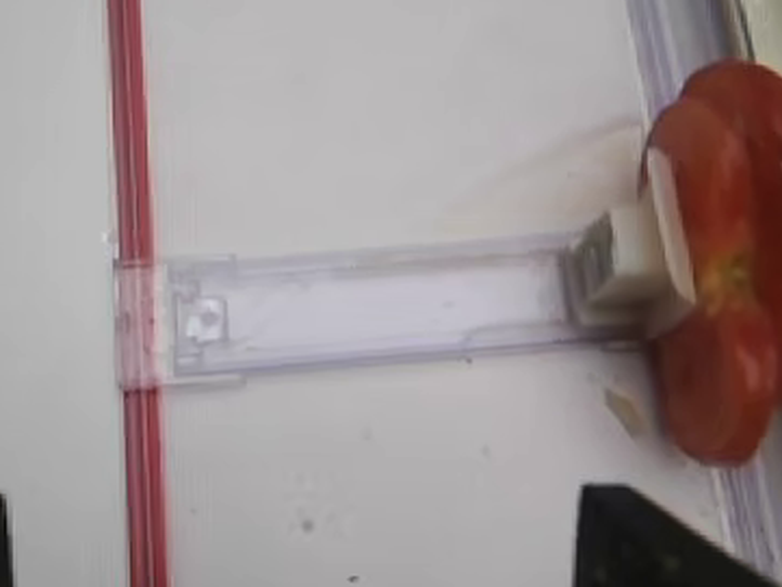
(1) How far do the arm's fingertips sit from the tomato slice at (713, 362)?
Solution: 6.8 in.
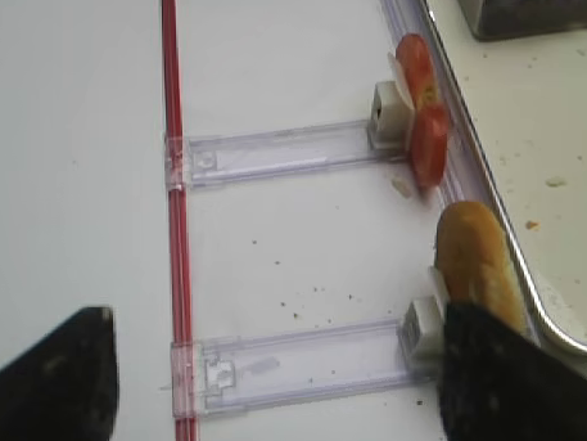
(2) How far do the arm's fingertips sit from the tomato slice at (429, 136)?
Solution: 9.7 in.
